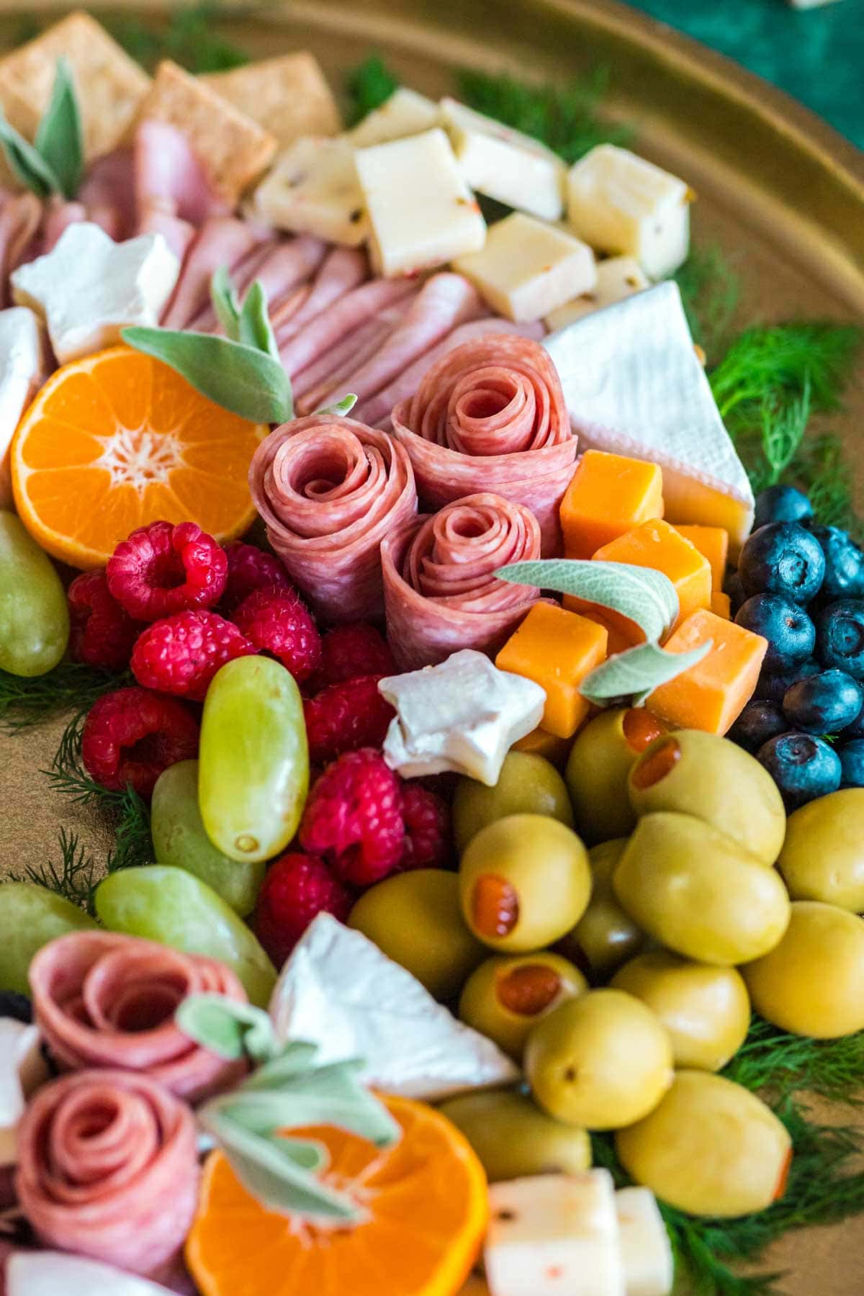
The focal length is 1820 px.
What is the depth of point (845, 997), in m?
0.285
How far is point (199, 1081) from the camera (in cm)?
25.9
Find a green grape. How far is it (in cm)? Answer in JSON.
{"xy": [253, 758], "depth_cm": 29.5}
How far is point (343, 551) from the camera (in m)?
0.315
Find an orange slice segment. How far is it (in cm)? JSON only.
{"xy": [129, 458], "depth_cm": 34.6}
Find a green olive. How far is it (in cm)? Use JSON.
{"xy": [709, 1148], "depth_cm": 27.0}
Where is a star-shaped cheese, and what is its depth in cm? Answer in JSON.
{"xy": [96, 286], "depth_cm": 36.1}
